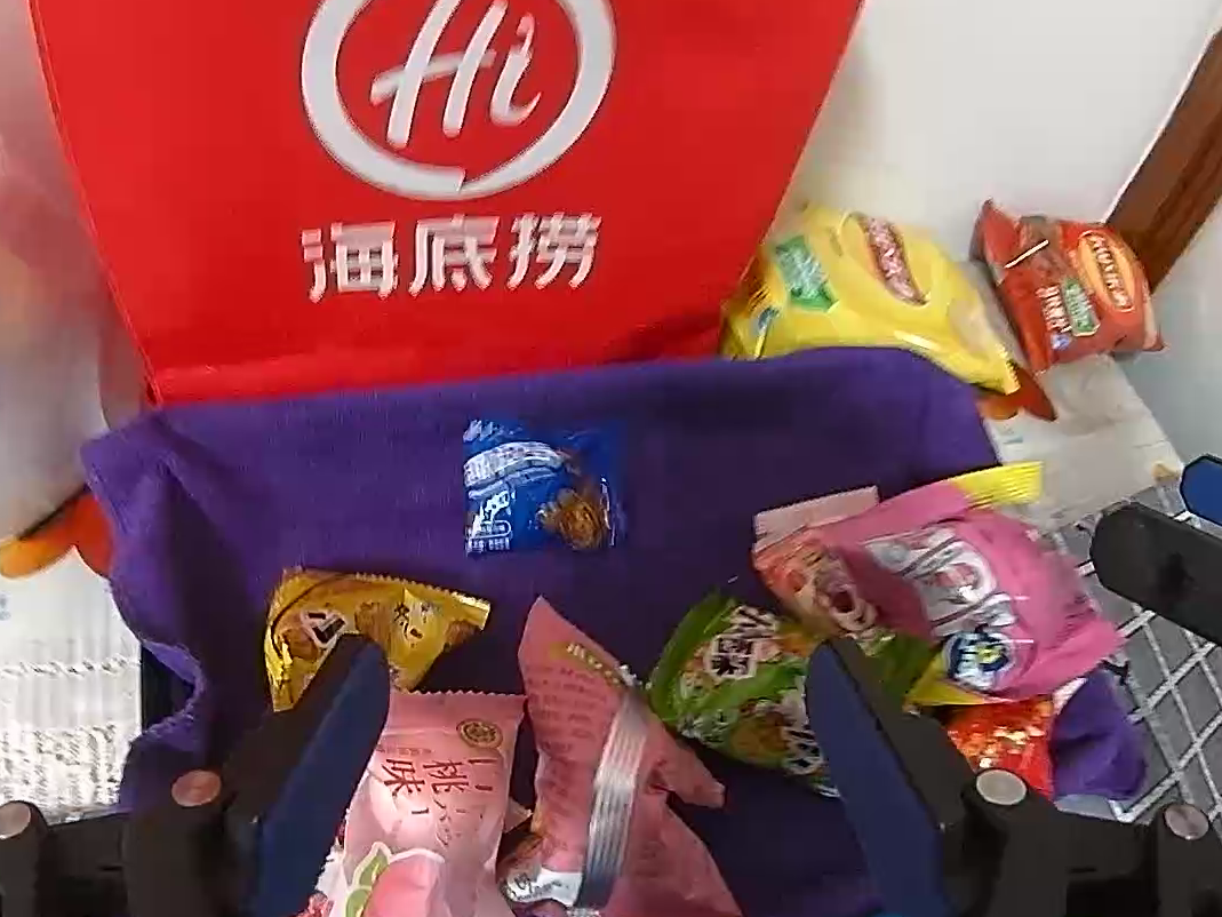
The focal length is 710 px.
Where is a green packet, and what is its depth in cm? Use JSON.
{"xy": [726, 683], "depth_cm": 19.6}
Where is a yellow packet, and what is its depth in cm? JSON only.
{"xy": [415, 621], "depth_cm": 20.0}
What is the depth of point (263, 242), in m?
0.188
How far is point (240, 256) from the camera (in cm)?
18.9
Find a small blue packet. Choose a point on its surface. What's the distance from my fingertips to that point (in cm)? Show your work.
Where the fingertips would meet: pixel (595, 648), depth ≈ 13.1 cm
Small blue packet: pixel (536, 492), depth ≈ 25.3 cm
Forward = object depth − fingertip depth = 25.3 − 13.1 = 12.2 cm
Right of the fingertips ≈ -2.1 cm
Down from the fingertips ≈ -2.5 cm
Straight-line distance = √(forward² + right² + down²) = √(12.2² + (-2.1)² + (-2.5)²) = 12.6 cm
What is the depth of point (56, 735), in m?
0.175
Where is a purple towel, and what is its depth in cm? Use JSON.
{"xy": [218, 497], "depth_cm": 22.2}
